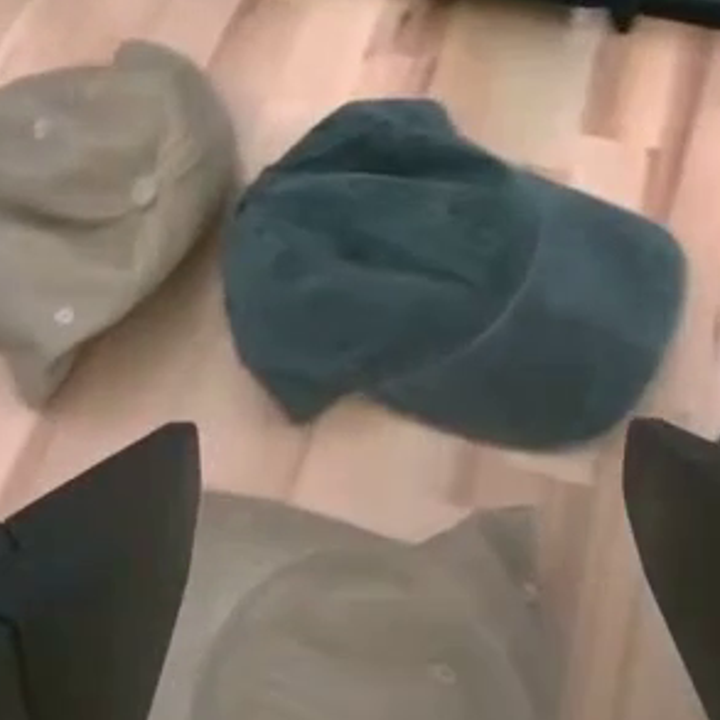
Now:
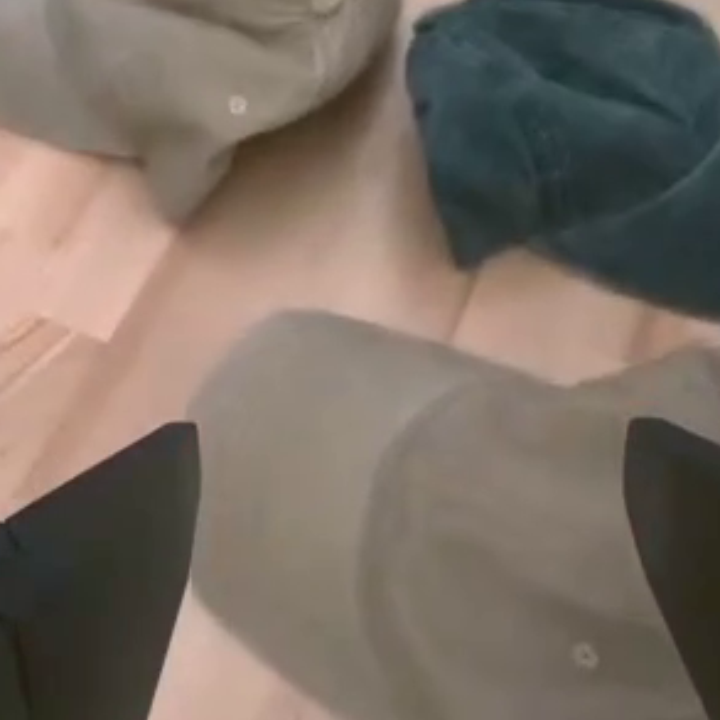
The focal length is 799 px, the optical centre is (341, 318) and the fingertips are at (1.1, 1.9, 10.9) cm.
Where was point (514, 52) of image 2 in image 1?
[316, 233]
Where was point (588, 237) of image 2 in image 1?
[406, 387]
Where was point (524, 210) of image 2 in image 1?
[343, 373]
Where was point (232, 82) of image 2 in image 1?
[61, 291]
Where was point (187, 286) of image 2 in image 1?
[52, 465]
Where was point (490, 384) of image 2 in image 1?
[324, 540]
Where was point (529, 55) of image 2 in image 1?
[327, 237]
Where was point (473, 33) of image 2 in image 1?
[273, 222]
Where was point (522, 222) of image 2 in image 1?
[343, 382]
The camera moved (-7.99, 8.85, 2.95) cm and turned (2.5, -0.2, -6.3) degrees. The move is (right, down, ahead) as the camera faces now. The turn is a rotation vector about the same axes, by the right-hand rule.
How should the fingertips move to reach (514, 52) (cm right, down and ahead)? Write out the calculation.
Match in image 1: (316, 233)
Lens distortion: small
Without the rotation = (316, 233) rotated by (-2.5, 0.2, 6.3) degrees = (326, 266)
Parallax in y = 266 − 52 = 214 px
Pixels from centre = 266 − 318 = -52 px
Depth = (focal length × move down − pixels from centre × move ahead) / parallax = (799 × 8.85 − (-52) × 2.95) / 214 = (7071.15 − (-153.4)) / 214 = 7224.55 / 214 = 33.8 cm
Right of the camera = (x − centre x) × depth / focal length = (514 − 341) × 33.8 / 799 = 7.3 cm
Down from the camera = (y − centre y) × depth / focal length = (52 − 318) × 33.8 / 799 = -11.3 cm
Offset = (right, down, depth) − fingertips = (7.3, -11.3, 33.8) − (1.1, 1.9, 10.9) = (6.2, -13.2, 22.9) cm
Would the fingertips close on that exact spot? no
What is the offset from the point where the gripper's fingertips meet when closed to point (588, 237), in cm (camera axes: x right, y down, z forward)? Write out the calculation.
Match in image 1: (406, 387)
Lens distortion: small
Without the rotation = (406, 387) rotated by (-2.5, 0.2, 6.3) degrees = (399, 429)
Parallax in y = 429 − 237 = 192 px
Pixels from centre = 429 − 318 = 111 px
Depth = (focal length × move down − pixels from centre × move ahead) / parallax = (799 × 8.85 − 111 × 2.95) / 192 = (7071.15 − 327.45) / 192 = 6743.7 / 192 = 35.1 cm
Right of the camera = (x − centre x) × depth / focal length = (588 − 341) × 35.1 / 799 = 10.9 cm
Down from the camera = (y − centre y) × depth / focal length = (237 − 318) × 35.1 / 799 = -3.6 cm
Offset = (right, down, depth) − fingertips = (10.9, -3.6, 35.1) − (1.1, 1.9, 10.9) = (9.8, -5.5, 24.2) cm
Would the fingertips close on that exact spot? no
